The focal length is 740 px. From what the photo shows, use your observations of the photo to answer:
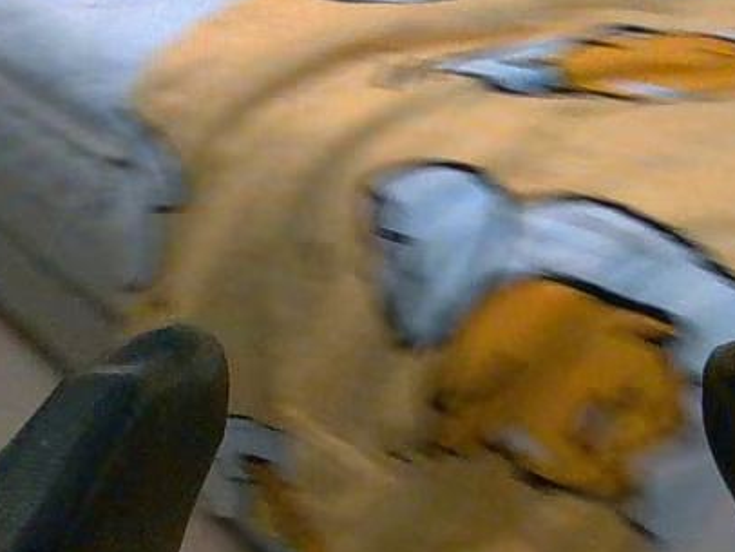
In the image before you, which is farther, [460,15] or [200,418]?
[460,15]

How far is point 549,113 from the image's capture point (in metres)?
0.42

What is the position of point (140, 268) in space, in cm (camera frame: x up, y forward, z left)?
(0.6, 62.8, 18.9)

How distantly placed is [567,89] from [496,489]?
237 millimetres

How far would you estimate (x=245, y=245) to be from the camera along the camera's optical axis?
20.00 inches

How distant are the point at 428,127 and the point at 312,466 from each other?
9.61 inches

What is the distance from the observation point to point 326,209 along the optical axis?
45.4cm

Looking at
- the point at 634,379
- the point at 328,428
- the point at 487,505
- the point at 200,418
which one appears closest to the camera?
the point at 200,418

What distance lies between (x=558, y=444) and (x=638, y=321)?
0.07 m

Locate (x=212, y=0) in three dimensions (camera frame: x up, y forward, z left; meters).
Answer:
(0.252, 0.688, 0.141)

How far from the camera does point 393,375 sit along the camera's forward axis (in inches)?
16.59

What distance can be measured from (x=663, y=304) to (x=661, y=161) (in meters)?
0.09

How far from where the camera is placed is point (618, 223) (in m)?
0.34

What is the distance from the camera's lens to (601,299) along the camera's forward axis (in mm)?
322

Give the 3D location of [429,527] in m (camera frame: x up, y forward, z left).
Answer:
(-0.148, 0.428, -0.037)

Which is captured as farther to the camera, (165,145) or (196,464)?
(165,145)

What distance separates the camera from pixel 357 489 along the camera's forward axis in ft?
1.56

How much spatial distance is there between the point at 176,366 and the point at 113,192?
59.4 cm

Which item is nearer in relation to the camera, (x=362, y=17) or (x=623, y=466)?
(x=623, y=466)

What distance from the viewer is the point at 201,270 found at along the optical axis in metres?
0.55

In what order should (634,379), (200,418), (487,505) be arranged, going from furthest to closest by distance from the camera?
(487,505)
(634,379)
(200,418)

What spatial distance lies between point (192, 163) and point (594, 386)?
0.34m

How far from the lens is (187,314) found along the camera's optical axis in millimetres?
573
